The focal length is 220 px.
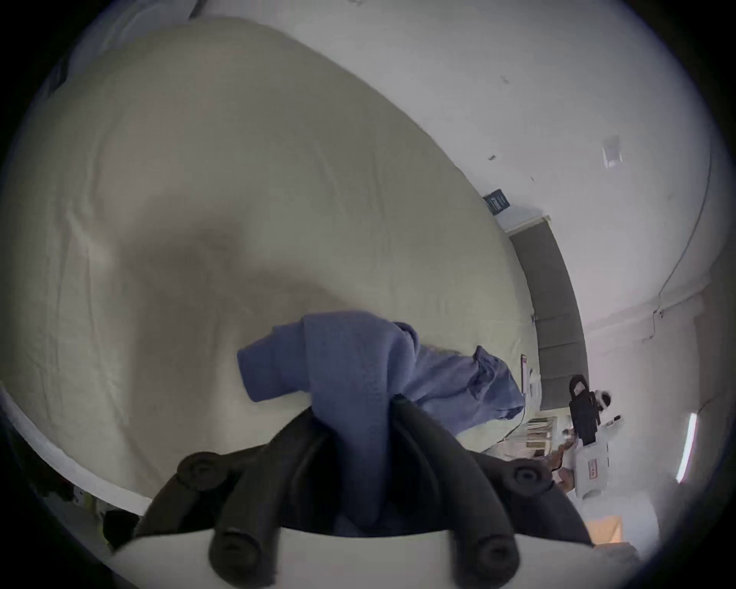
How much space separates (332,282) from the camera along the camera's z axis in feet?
0.814

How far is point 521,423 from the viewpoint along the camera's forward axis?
629 mm

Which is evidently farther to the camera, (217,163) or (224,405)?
(217,163)

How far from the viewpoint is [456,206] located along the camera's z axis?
62.7cm

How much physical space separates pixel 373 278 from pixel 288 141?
0.793ft

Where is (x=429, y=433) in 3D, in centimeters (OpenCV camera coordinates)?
(2.2, 5.0, 6.6)

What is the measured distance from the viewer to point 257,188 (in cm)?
21.0

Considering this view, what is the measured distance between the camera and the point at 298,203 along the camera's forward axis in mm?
243

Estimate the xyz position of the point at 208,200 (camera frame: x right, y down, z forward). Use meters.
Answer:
(-0.165, -0.098, 0.171)

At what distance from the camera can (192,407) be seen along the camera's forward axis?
0.126 m

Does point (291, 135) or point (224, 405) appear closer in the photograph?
point (224, 405)

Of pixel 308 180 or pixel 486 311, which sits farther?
pixel 486 311

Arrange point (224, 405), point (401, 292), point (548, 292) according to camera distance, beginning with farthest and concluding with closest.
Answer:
point (548, 292), point (401, 292), point (224, 405)

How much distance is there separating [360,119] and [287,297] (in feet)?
1.569

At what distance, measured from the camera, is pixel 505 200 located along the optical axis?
3.563ft

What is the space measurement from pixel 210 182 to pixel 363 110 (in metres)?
0.498

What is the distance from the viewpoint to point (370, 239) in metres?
0.306

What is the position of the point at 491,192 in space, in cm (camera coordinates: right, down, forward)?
(72.3, -60.7, 105.9)

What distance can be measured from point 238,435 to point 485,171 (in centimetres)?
135.3

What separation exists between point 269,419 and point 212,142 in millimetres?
319

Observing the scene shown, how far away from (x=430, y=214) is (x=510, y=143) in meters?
0.840

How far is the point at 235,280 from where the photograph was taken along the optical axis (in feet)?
0.586

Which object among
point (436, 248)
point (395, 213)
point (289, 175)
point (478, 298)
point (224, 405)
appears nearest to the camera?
point (224, 405)
